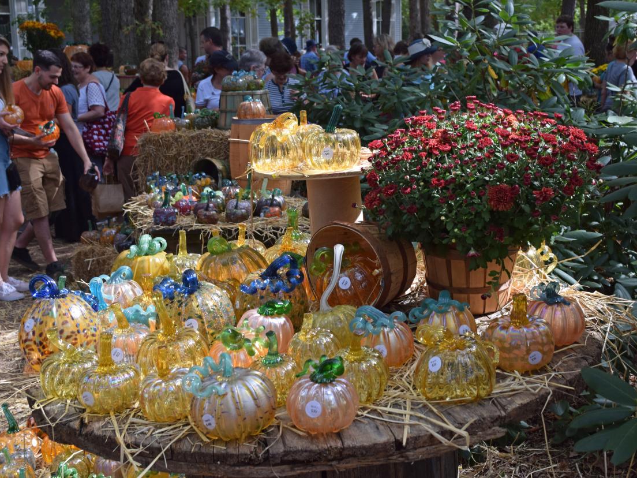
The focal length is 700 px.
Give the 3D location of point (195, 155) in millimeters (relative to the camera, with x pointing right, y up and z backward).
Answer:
(-1181, 799, -6701)

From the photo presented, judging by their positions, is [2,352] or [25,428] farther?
[2,352]

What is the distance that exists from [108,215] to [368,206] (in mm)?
4901

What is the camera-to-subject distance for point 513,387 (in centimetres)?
211

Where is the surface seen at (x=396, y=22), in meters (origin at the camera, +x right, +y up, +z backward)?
(3.38, 9.34, -30.17)

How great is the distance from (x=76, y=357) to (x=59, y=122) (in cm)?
454

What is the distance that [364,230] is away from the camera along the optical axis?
104 inches

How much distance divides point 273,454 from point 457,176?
1.11 meters

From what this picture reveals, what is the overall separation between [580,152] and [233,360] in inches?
55.3

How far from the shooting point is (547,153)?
236cm

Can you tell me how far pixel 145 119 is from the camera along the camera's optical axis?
713 centimetres

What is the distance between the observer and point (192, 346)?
2201mm

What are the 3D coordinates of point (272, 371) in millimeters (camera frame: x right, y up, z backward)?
(-137, -391, -2061)

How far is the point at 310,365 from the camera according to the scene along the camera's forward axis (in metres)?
2.02

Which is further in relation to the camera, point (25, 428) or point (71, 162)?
point (71, 162)

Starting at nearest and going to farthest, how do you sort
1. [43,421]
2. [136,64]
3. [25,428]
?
[43,421], [25,428], [136,64]

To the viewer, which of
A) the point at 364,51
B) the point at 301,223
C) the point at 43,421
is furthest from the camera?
the point at 364,51

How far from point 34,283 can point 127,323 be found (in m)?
0.41

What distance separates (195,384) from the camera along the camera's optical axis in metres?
1.90

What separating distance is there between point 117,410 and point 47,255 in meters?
4.87

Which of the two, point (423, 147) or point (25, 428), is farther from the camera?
point (25, 428)

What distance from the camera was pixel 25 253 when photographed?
6.91 meters

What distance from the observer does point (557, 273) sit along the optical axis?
10.8 feet
